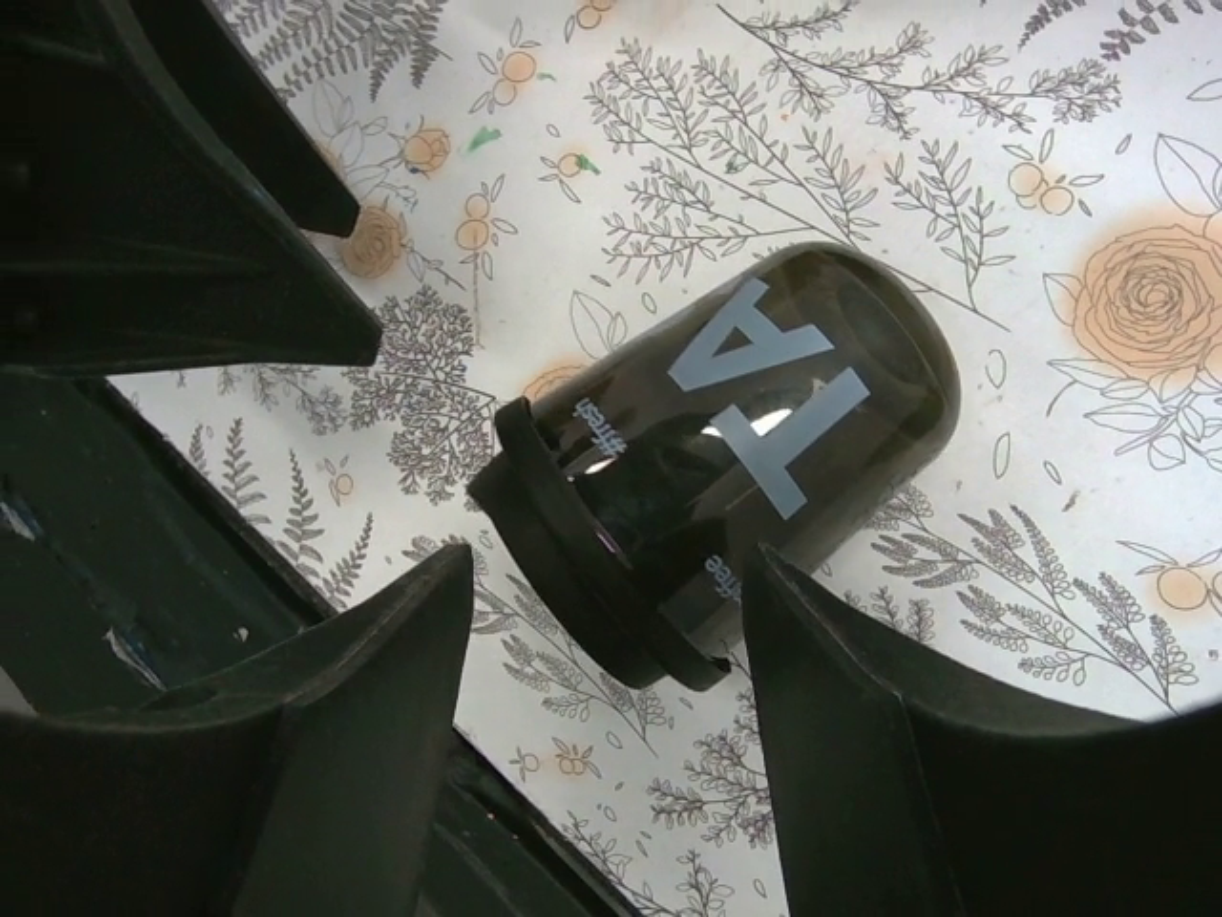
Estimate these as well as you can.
1. Estimate the black coffee cup at pixel (x=766, y=415)'s real width, not how big it looks in the image. (Unit: centimetres)
6.8 centimetres
